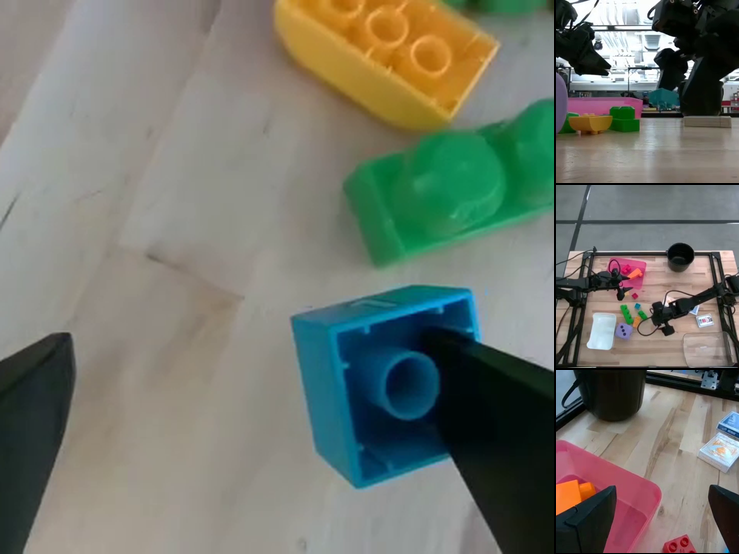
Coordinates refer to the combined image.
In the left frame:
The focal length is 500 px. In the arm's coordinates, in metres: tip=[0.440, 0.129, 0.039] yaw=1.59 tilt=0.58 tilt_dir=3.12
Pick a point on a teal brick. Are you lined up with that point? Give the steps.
Teal brick: at (385, 383)
Where the gripper would land: (241, 366)
Gap right in the picture ~ 0.024 m
Gap up in the picture ~ -0.005 m
Picture right, in the arm's axes = (cos(yaw), sin(yaw)) = (cos(1.59), sin(1.59)) = (-0.019, 1.000)
Picture up, in the arm's axes = (-sin(yaw), cos(yaw)) = (-1.000, -0.019)
Move = gap right * picture right + gap up * picture up = 0.024 * (-0.019, 1.000) + (-0.005) * (-1.000, -0.019) = (0.005, 0.024) m
New position = tip + move = (0.440, 0.129) + (0.005, 0.024) = (0.445, 0.153) m
Distance to move = sqrt(0.005**2 + 0.024**2) = 0.025 m
Lined up (within 0.02 m)? 0.025 >= 0.02, so no
